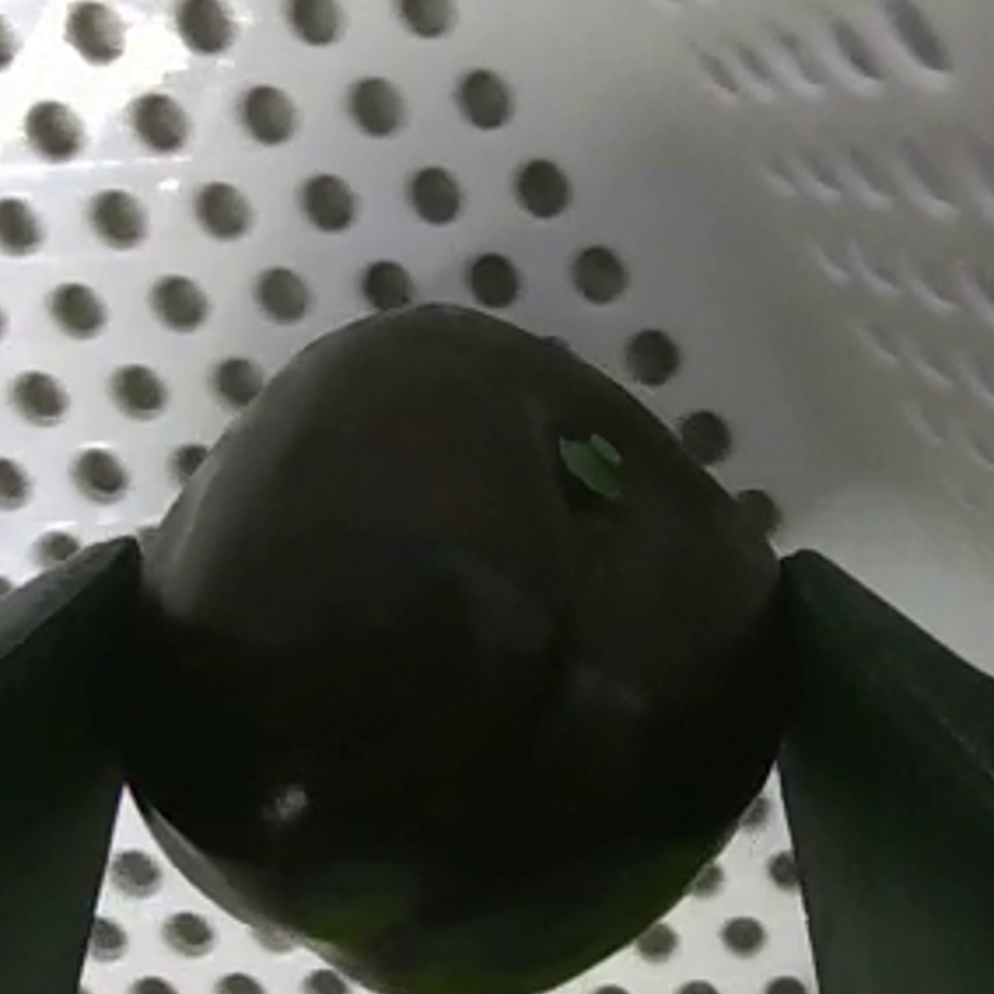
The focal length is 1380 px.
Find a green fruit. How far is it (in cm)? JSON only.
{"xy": [460, 715], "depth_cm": 11.1}
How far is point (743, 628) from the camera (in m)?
0.124
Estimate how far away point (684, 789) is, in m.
0.119
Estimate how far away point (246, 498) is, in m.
0.120
